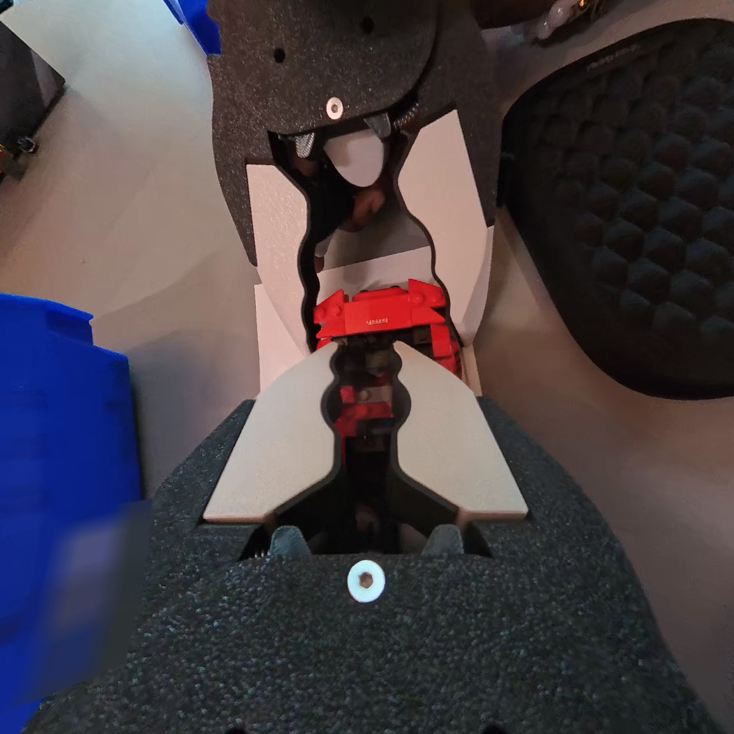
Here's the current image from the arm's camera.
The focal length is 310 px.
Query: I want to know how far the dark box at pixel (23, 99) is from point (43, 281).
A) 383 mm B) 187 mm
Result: B) 187 mm
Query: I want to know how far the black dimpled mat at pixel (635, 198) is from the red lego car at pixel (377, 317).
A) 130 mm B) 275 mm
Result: A) 130 mm
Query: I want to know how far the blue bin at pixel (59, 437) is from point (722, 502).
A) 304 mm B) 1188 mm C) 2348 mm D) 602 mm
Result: A) 304 mm
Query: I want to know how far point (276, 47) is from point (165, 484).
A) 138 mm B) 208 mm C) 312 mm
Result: A) 138 mm
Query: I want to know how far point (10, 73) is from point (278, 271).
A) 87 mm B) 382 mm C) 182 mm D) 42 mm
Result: B) 382 mm
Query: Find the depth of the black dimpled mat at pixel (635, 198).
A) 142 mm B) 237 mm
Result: A) 142 mm
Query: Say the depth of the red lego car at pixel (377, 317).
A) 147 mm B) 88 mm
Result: A) 147 mm
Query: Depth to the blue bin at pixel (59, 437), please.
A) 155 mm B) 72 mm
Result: A) 155 mm
